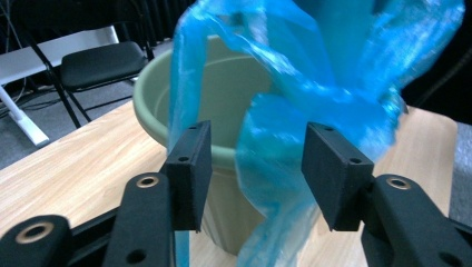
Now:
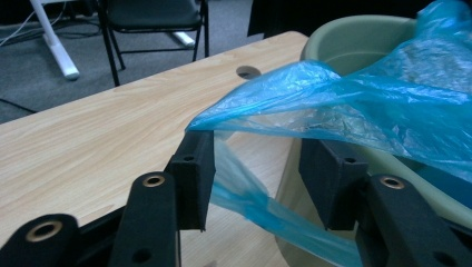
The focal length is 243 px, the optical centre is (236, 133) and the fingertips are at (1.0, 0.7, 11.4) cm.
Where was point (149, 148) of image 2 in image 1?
[92, 179]
